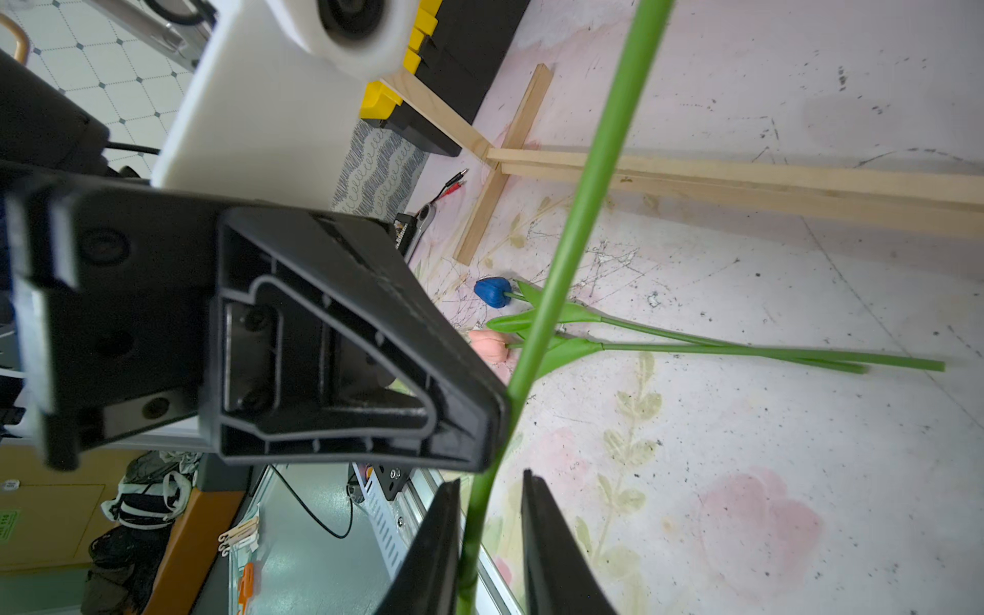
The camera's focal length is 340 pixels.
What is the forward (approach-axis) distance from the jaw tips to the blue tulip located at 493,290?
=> 11.3 in along the approach axis.
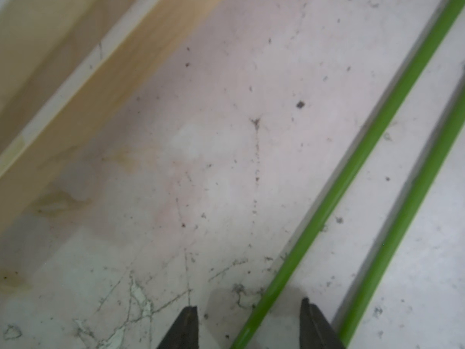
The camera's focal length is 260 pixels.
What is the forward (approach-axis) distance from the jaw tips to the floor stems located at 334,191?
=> 0.7 in along the approach axis.
